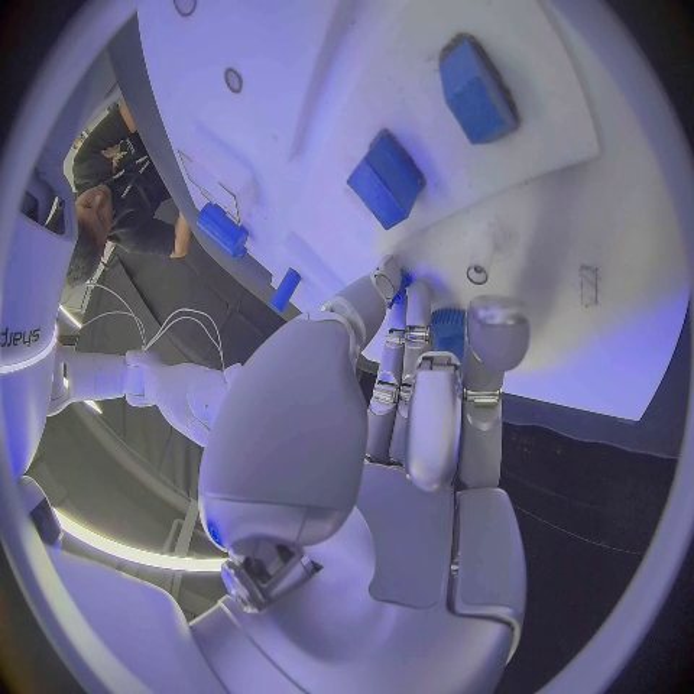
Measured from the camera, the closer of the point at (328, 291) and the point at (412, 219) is the point at (412, 219).
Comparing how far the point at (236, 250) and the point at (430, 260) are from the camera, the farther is the point at (236, 250).
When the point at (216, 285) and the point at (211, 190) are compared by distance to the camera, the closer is the point at (211, 190).
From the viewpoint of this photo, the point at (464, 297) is 10 cm away.
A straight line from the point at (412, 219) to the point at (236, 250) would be 22 cm long.
